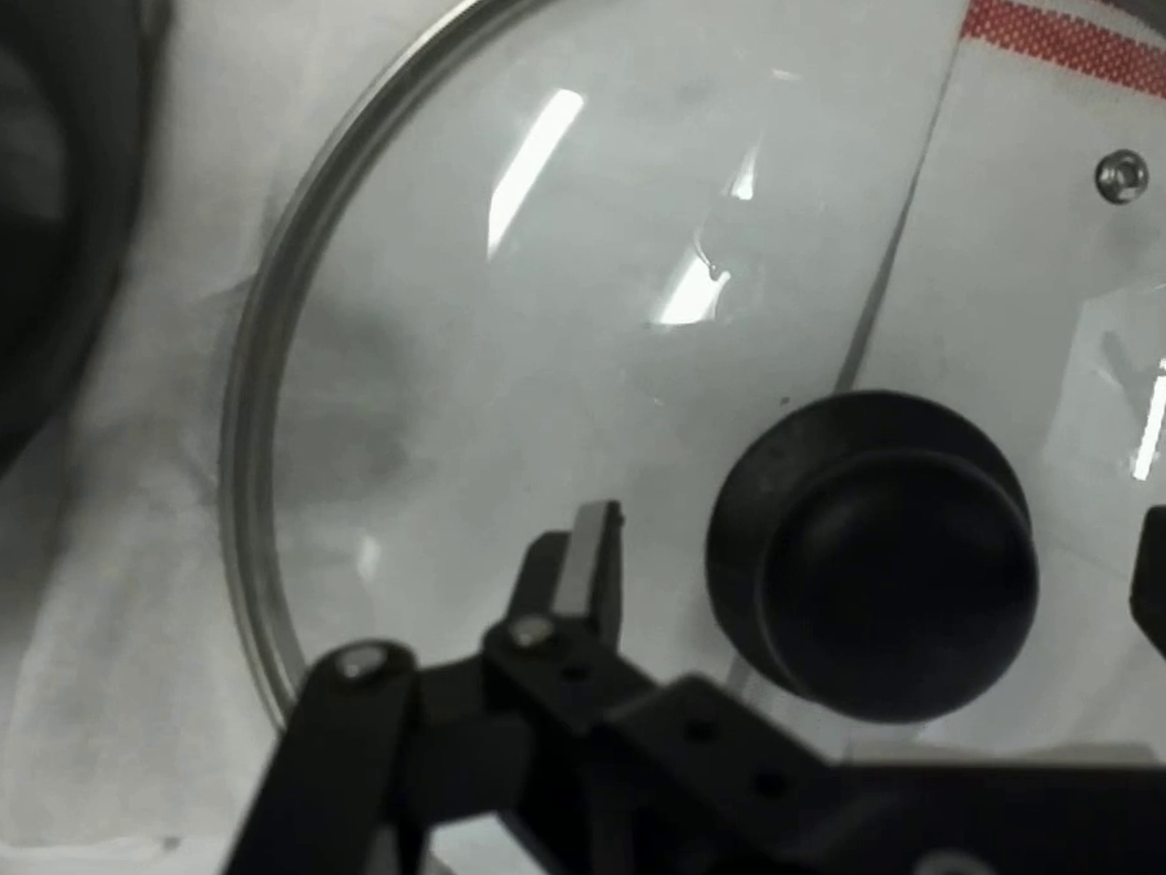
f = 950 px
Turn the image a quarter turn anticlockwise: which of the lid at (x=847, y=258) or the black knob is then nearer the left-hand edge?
the lid
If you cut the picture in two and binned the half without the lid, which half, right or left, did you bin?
left
